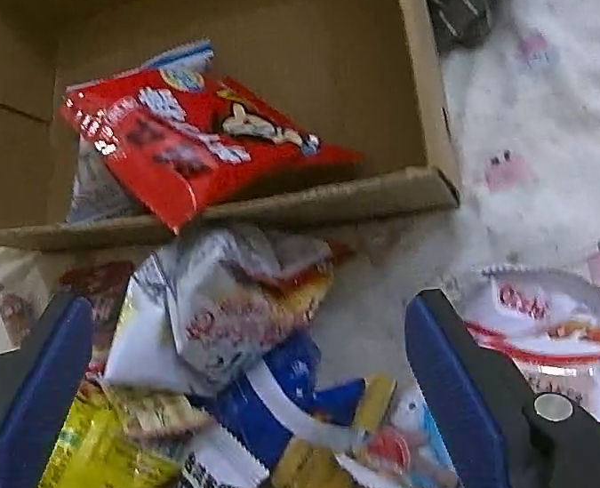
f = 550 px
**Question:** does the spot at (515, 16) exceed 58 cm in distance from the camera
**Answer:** no

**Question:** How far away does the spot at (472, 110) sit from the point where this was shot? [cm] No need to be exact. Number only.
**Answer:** 26

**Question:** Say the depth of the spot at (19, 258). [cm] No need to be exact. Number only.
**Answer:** 35

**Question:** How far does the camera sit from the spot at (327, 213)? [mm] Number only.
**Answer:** 224

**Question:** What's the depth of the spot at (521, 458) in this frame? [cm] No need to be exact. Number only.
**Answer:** 7

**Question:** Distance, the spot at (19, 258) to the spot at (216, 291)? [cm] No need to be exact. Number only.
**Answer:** 23

